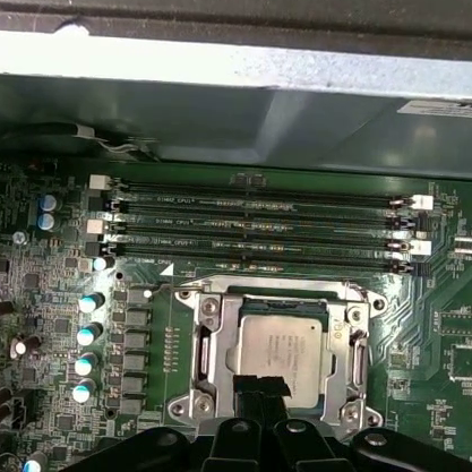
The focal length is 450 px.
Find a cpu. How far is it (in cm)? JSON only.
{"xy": [280, 345], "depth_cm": 20.7}
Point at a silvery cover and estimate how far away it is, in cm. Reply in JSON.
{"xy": [355, 343], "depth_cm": 20.9}
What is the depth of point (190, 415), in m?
0.210
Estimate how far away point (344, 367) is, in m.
0.208
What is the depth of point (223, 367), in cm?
20.8
